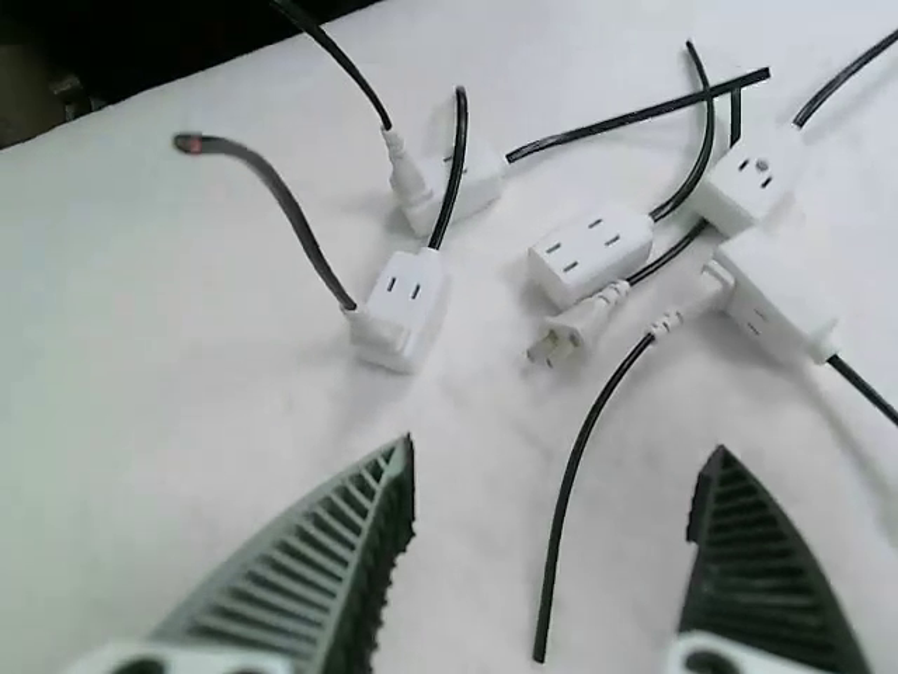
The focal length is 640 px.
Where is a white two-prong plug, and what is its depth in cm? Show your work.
Location: (394, 330)
Edge pixels: (367, 359), (441, 264)
Apparent size = √((441 - 367)² + (359 - 264)²) = 120 px
Real size ≈ 5.4 cm
Distance from the camera = focal length × real size / apparent size = 640 × 5.4 / 120 = 28.8 cm
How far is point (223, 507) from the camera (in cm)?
27.2
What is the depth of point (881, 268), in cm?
27.0
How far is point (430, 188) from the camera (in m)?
0.305
